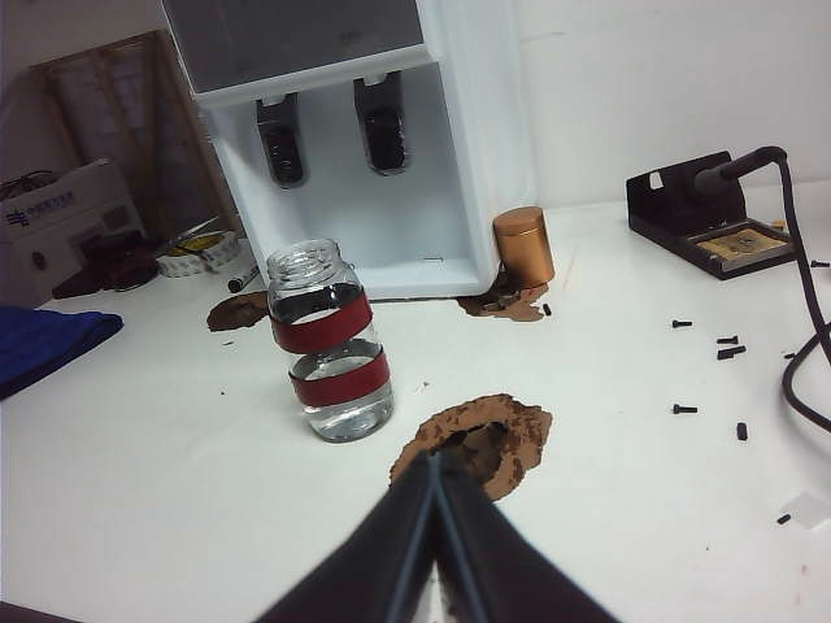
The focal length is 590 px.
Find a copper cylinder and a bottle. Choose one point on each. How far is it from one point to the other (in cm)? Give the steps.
Copper cylinder: at (517, 227), depth ≈ 53.0 cm
Bottle: at (318, 305), depth ≈ 36.0 cm
Gap in the image plane ≈ 16.5 cm
Depth gap = 53.0 - 36.0 = 17.0 cm
Distance = sqrt(gap in the image plane^2 + depth gap^2) = sqrt(16.5^2 + 17.0^2) = 23.7 cm
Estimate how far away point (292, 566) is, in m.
0.313
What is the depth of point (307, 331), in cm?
35.9
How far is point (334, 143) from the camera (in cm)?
56.4
